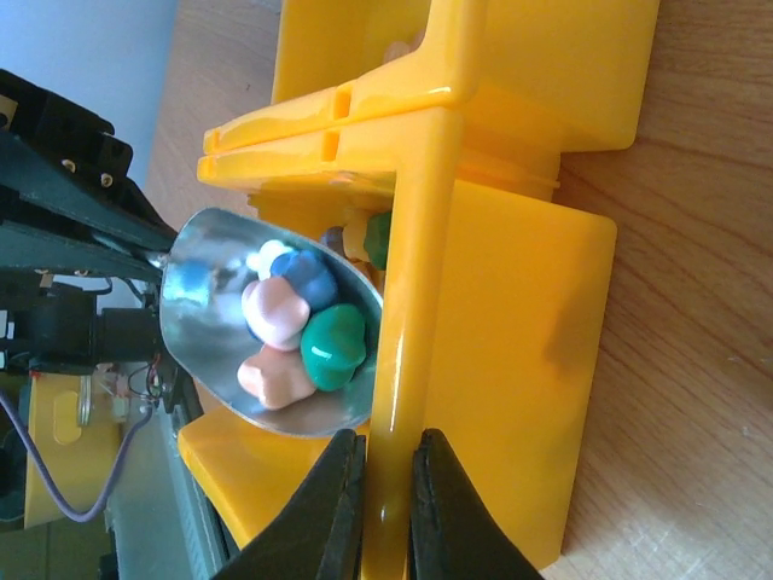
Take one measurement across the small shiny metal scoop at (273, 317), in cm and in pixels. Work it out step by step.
Actual size ≈ 5.6 cm
Endpoints: (243, 417), (298, 235)
Size in pixels = √((298 − 243)² + (417 − 235)²) = 190 px
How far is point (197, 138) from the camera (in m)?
0.49
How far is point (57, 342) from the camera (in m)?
0.46
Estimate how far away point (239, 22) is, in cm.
39.9
